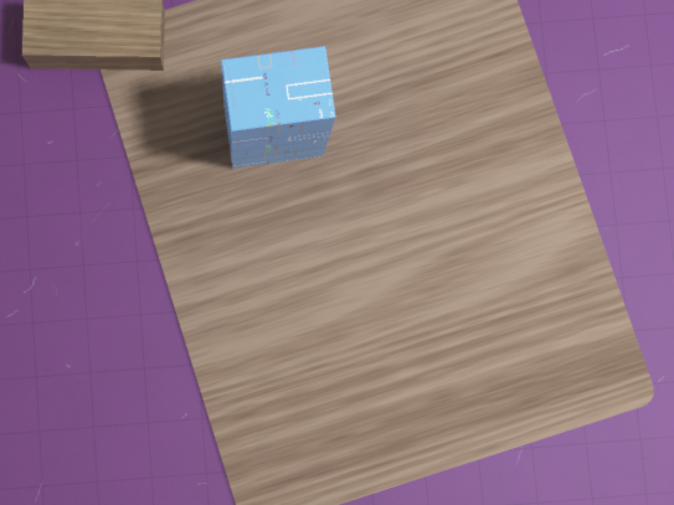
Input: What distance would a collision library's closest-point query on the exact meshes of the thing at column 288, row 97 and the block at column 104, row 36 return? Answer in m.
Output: 0.054 meters
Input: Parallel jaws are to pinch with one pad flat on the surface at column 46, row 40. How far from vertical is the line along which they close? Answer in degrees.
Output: 0°
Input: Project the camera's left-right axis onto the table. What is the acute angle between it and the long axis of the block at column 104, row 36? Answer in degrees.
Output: 0°
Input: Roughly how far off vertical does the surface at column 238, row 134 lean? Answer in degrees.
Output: 2°
